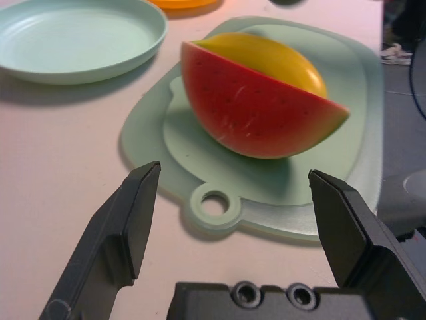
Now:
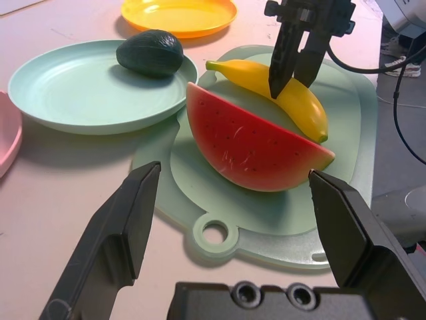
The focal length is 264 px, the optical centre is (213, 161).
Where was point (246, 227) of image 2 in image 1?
[249, 198]
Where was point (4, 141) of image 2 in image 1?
out of view
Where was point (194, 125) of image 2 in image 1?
[190, 88]
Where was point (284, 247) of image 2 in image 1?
[291, 218]
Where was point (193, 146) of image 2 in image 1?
[188, 114]
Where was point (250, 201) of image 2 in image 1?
[252, 170]
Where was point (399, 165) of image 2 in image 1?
[391, 150]
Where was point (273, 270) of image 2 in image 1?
[280, 242]
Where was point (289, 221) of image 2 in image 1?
[296, 190]
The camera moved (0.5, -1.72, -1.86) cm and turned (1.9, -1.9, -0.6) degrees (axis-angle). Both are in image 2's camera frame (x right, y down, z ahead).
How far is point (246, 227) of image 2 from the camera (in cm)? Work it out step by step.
Match in image 1: (249, 198)
Lens distortion: small
Corrected for the turn = (249, 198) rotated by (-1.9, 1.9, 0.6) degrees = (258, 208)
Disparity in y = 208 − 227 = -19 px
Pixels from centre = 208 − 161 = 47 px
Depth = (focal length × move down − pixels from centre × move ahead) ÷ disparity = (264 × (-1.72) − 47 × (-1.86)) ÷ (-19) = (-454.08 − (-87.42)) ÷ (-19) = -366.66 ÷ (-19) = 19.3 cm
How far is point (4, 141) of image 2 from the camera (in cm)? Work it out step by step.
Match in image 1: out of view, so can't triangulate
Depth by eye ≈ 23.6 cm
